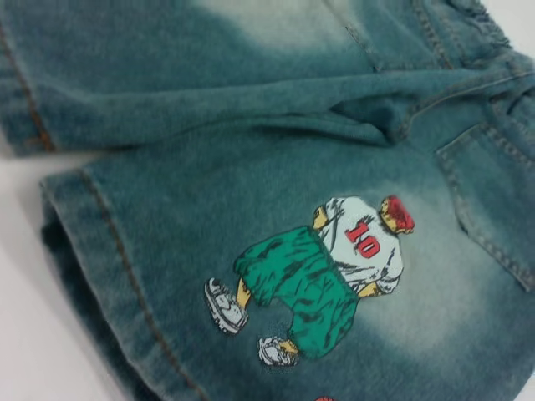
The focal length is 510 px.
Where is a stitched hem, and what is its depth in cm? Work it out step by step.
Location: (77, 200)
Edge pixels: (99, 304), (139, 283)
Size in the image = √((139 - 99)² + (304 - 283)²) = 45 px
Physical size ≈ 1.6 cm
Distance from the camera = focal length · physical size / size in the image = 510 · 1.6 / 45 = 18.1 cm
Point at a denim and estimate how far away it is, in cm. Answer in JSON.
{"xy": [249, 113], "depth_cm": 25.6}
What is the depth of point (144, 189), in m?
0.21
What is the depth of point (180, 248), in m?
0.21
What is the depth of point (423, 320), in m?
0.28
